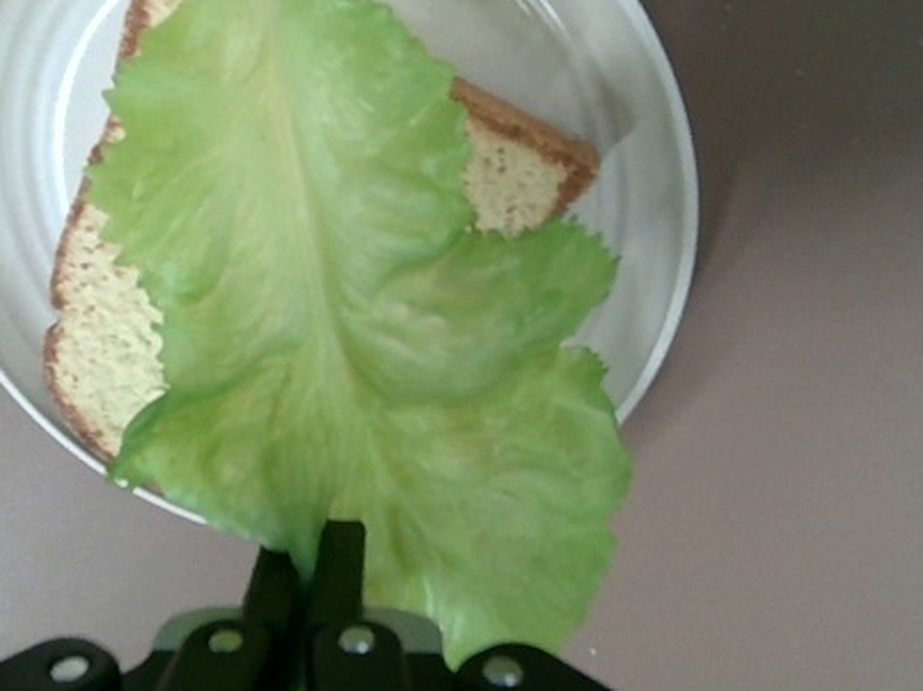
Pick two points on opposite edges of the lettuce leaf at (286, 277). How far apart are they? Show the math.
Physical size ~ 11.9 cm
Endpoints: (110, 103), (599, 585)
Size in the image = sqrt((599 - 110)**2 + (585 - 103)**2) = 687 px
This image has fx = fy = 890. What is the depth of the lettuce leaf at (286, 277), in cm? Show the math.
Depth = focal length * physical size / size in the image = 890 * 11.9 / 687 = 15.4 cm
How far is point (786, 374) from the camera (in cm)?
24.0
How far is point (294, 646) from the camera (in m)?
0.133
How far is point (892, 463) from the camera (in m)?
0.245
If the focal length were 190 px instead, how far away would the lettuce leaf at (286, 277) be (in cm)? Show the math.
Depth = focal length * physical size / size in the image = 190 * 11.9 / 687 = 3.3 cm
